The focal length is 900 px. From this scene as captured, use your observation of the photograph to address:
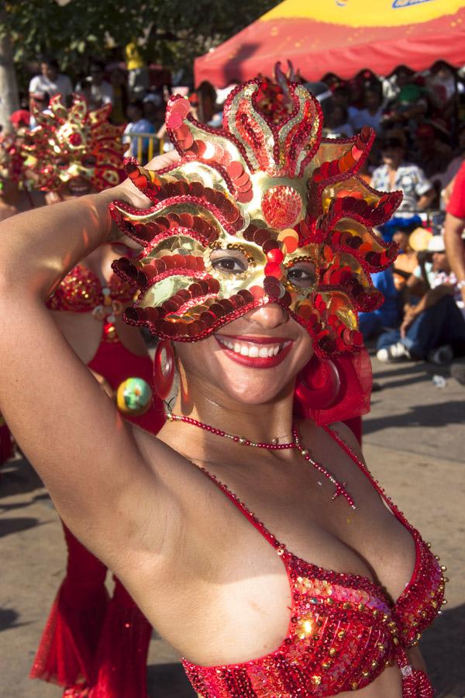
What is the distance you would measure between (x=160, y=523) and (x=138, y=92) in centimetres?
1712

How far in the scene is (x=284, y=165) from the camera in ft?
6.63

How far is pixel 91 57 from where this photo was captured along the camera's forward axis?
17141 millimetres

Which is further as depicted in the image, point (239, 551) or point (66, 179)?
point (66, 179)

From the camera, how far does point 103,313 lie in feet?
14.2

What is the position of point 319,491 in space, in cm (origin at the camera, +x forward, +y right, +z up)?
(218, 21, -34)

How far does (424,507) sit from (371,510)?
3.27m

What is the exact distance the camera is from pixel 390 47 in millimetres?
9133

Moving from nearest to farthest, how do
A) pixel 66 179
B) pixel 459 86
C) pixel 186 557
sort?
pixel 186 557 < pixel 66 179 < pixel 459 86

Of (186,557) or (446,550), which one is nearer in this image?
(186,557)

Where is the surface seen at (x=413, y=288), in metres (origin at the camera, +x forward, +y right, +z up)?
(9.48, 1.90, 0.64)

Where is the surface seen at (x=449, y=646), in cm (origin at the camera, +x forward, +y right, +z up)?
(393, 94, -129)

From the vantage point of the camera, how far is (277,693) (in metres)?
1.81

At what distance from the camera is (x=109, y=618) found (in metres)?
3.41

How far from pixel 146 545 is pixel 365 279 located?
92cm

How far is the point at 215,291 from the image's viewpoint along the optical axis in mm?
1980

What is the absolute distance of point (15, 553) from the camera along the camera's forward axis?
16.6ft

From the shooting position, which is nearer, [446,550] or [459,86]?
[446,550]

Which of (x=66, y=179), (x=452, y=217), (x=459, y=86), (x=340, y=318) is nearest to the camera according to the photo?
(x=340, y=318)

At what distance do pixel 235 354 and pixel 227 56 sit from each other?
933cm

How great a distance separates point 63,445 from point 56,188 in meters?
3.38

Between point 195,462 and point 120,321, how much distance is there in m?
2.39

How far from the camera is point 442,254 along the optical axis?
8.87m
